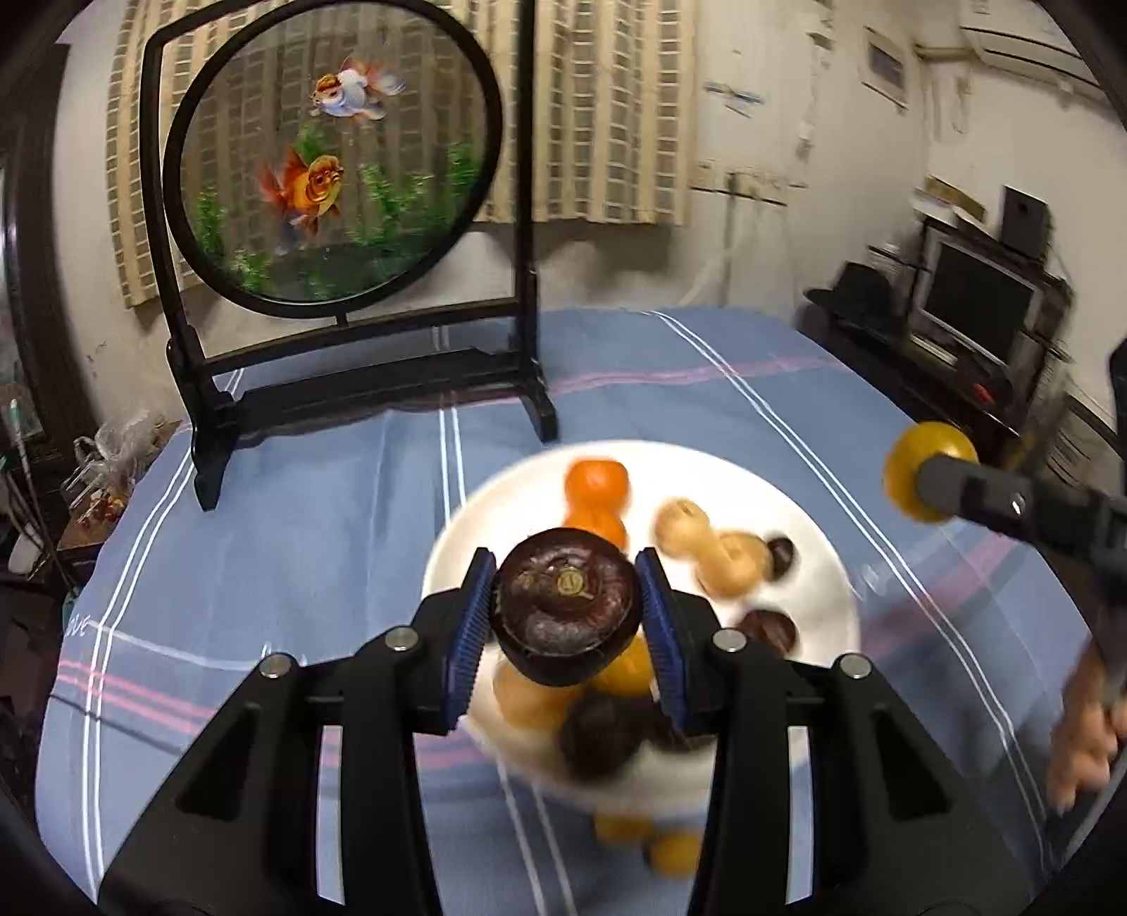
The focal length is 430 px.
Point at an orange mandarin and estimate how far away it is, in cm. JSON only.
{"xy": [596, 487], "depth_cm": 28.2}
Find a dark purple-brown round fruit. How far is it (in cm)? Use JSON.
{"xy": [568, 611], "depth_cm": 10.3}
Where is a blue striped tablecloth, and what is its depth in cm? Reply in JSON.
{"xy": [282, 536], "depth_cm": 28.0}
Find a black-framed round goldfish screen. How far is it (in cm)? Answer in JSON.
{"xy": [339, 170], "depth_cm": 26.5}
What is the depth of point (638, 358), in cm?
49.9
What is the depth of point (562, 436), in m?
0.397
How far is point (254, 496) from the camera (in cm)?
31.2
